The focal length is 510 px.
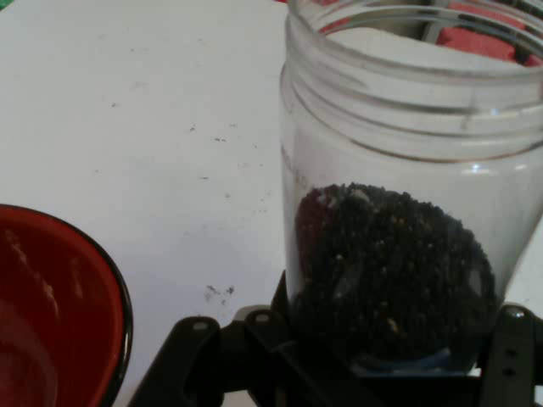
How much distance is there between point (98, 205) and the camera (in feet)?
1.145

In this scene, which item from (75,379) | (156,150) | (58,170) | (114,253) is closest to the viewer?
(75,379)

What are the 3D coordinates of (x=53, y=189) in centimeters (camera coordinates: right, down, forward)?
(-14.9, -0.9, 35.3)

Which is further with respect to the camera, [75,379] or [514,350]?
[75,379]

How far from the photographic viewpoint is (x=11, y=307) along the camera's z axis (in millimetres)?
270

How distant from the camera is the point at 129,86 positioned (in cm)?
45.5

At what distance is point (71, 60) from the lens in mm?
471

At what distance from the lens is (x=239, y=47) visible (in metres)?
0.531

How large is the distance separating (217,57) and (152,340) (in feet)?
1.040

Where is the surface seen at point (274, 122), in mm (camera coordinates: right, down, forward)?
(2, -70, 446)

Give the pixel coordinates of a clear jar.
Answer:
(407, 212)

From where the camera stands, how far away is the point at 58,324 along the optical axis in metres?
0.265

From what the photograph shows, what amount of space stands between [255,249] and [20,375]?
151mm

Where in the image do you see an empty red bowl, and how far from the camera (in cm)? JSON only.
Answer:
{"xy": [51, 304], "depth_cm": 26.6}

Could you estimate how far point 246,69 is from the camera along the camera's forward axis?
0.501 metres

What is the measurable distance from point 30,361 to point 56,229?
69mm

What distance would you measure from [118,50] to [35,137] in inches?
5.79

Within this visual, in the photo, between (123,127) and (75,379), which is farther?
(123,127)

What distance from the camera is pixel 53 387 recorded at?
253 mm
